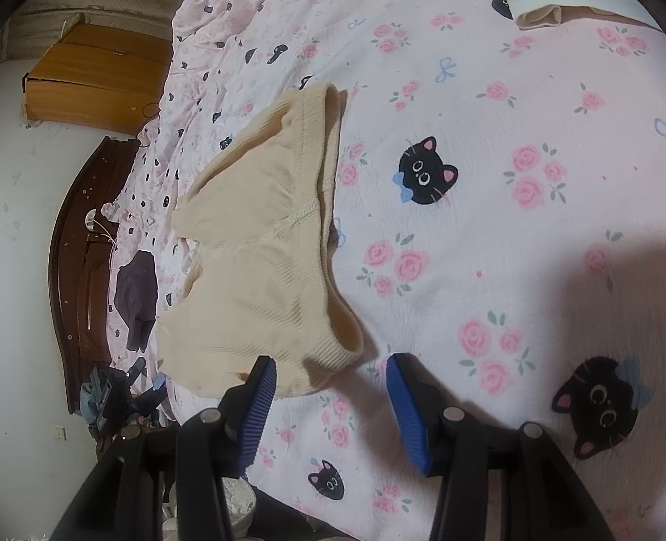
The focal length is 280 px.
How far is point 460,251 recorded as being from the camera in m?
0.10

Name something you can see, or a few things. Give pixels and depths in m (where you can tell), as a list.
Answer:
- dark purple cloth (137,292): 0.536 m
- wooden cabinet (95,81)
- wooden headboard (77,264)

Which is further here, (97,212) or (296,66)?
(97,212)

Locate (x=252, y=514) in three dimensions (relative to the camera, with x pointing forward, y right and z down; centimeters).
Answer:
(27.9, -11.7, 34.7)

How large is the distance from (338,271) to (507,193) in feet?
0.30

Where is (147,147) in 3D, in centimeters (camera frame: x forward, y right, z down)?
(118.4, -99.7, -69.0)

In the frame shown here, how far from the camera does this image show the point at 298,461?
5.98 inches

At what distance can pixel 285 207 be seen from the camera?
0.615ft

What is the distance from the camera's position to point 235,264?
8.69 inches

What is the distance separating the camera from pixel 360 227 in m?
0.14

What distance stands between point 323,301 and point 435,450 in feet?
0.31

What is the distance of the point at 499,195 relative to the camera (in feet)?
0.29

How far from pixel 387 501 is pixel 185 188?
0.57 metres

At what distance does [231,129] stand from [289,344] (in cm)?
29.6

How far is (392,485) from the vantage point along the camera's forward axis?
0.10 m

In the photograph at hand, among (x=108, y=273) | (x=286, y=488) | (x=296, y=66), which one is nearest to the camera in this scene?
(x=286, y=488)

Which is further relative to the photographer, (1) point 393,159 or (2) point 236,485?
(2) point 236,485

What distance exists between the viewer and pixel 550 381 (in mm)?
61
